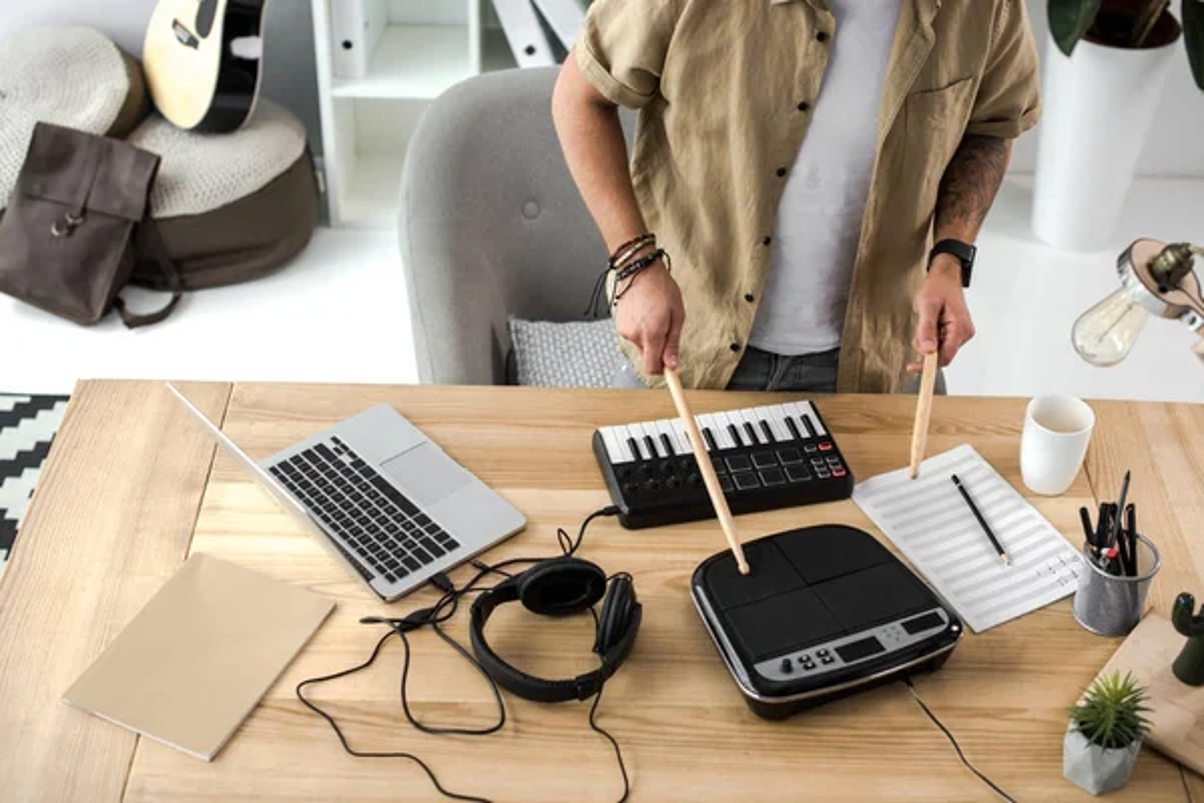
### What's the distance from my viewpoint to the drumstick at 705,466, in m? A rough figure will do.
2.6 m.

### Distance between the silver laptop at 380,496 and the drumstick at 705,466 please
In m, please. A rough figure will do.
0.4 m

### Give the depth of the point at 506,444 relative to the camera. In m, please. A rough figure will do.
The point at 506,444 sits about 2.8 m away.

